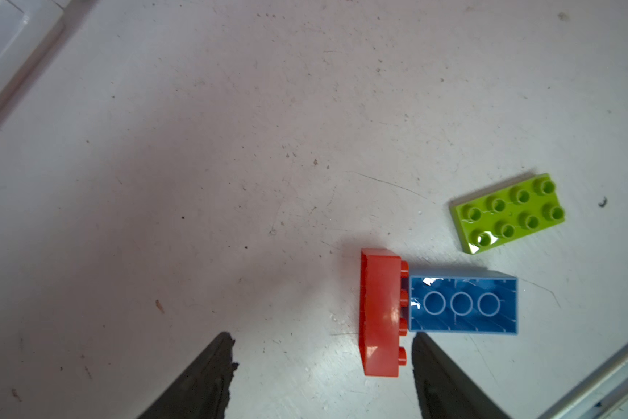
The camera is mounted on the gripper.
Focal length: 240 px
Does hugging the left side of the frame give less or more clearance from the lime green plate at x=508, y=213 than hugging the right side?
more
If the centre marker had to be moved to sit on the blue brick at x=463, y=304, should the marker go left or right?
right
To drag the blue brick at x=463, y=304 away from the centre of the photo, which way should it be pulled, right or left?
right
